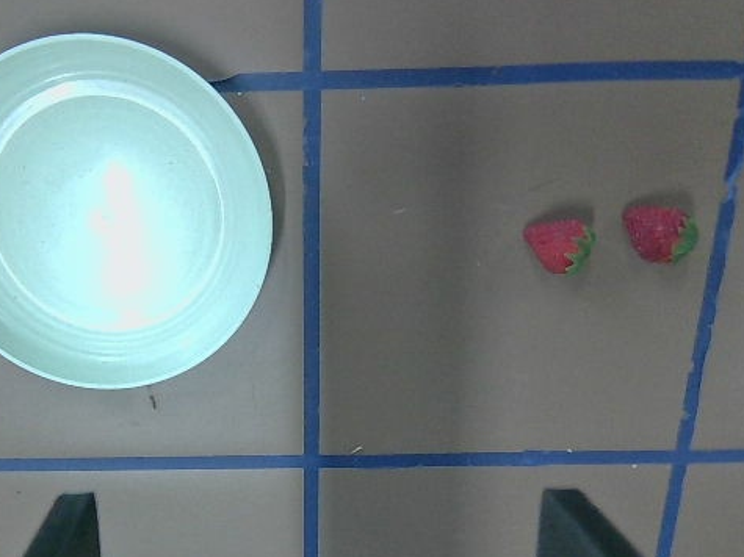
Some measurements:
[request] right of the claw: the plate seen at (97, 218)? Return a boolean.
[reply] false
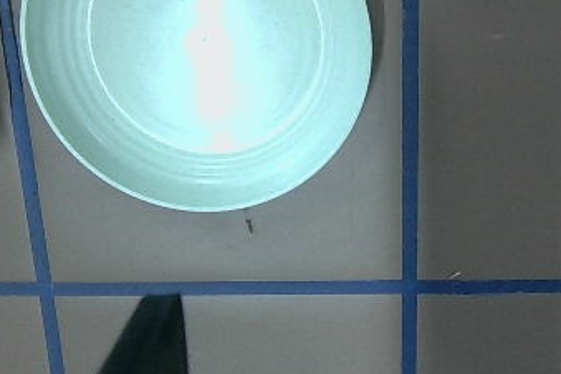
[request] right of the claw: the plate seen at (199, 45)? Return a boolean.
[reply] false
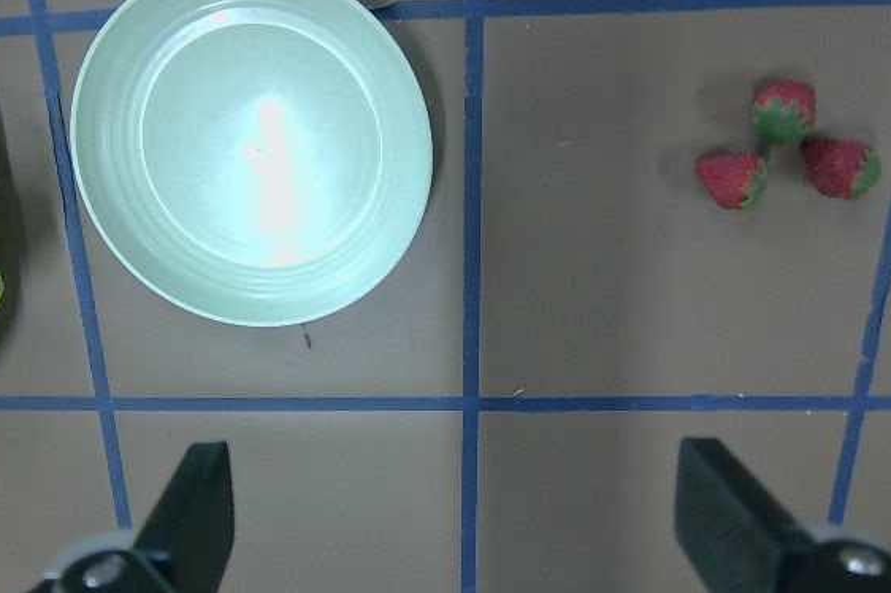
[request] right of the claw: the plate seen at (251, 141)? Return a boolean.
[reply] false
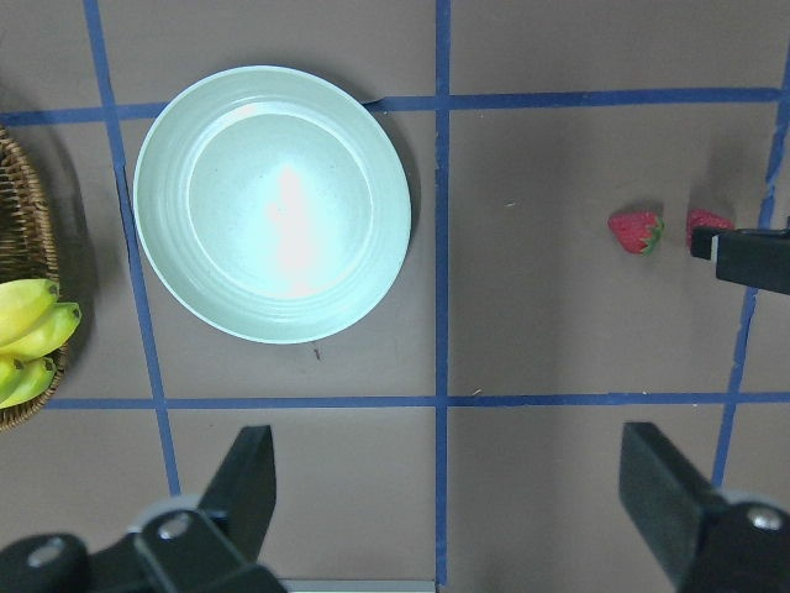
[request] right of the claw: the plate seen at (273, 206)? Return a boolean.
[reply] false
